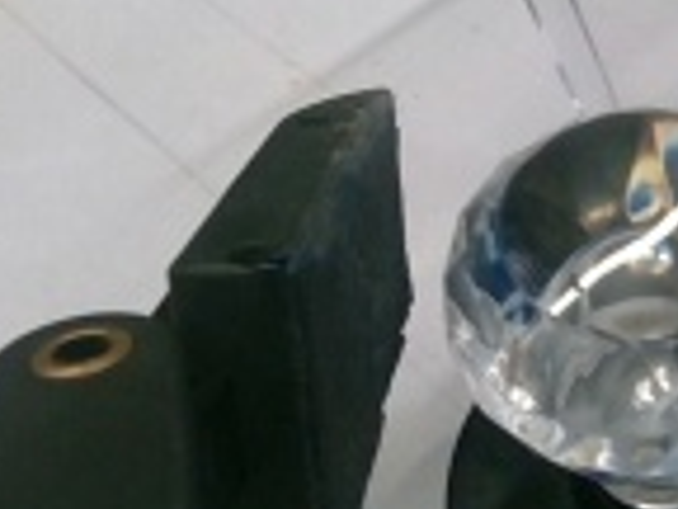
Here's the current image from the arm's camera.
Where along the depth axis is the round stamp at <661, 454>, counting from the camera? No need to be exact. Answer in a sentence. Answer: The camera is 83 millimetres from the round stamp at <661, 454>.
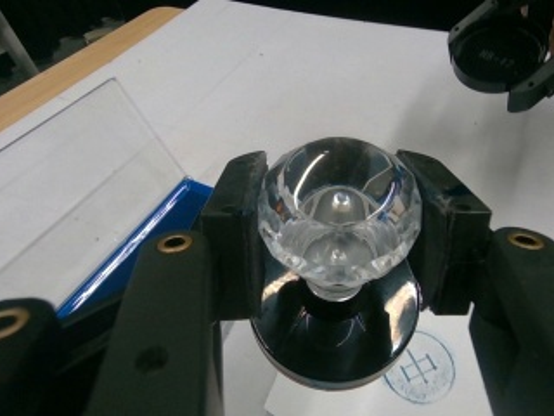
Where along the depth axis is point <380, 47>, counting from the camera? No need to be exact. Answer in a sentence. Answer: The camera is 434 millimetres from point <380, 47>.
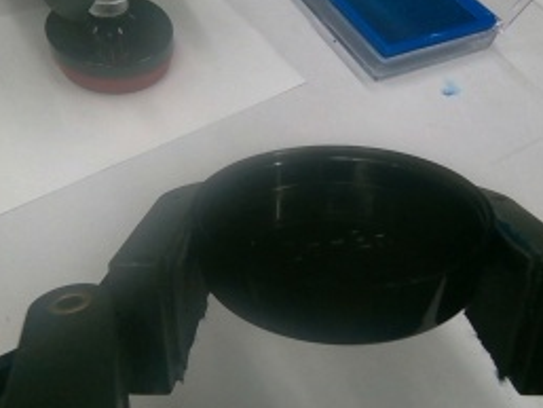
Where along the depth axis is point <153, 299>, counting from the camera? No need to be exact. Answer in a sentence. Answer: The camera is 71 millimetres from point <153, 299>.
